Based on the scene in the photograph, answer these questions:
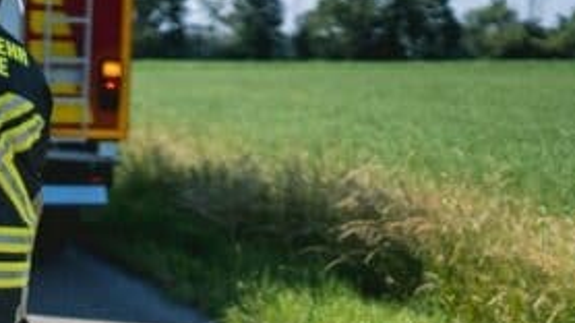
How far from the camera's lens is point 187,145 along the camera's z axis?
15533mm

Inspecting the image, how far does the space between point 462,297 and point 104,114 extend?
3152mm

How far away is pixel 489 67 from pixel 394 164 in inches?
2275

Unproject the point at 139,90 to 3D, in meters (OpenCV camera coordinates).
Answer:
(-5.25, -2.54, 40.09)

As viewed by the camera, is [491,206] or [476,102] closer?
[491,206]

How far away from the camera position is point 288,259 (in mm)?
8789

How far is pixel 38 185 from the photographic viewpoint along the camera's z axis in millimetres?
3301

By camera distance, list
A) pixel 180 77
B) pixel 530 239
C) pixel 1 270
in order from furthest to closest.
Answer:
pixel 180 77 > pixel 530 239 > pixel 1 270

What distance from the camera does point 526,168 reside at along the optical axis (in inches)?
522

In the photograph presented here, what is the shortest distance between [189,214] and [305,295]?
369cm

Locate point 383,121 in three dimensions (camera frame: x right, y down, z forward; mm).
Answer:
(1958, -823, 23894)

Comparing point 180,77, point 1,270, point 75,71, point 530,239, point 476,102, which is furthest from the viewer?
point 180,77

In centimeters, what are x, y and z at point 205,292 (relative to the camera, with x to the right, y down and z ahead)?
(-58, 93, 799)

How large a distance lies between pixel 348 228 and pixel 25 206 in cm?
540

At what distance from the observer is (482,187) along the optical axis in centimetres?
1115

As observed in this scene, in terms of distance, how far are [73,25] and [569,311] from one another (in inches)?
170

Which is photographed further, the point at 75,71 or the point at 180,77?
the point at 180,77

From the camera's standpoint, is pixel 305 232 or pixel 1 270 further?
pixel 305 232

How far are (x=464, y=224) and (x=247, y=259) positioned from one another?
1.78 metres

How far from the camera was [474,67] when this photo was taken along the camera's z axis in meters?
69.8

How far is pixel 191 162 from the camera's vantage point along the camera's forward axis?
13158mm

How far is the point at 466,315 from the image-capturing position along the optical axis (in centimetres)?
731

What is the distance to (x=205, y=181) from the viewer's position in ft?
36.2
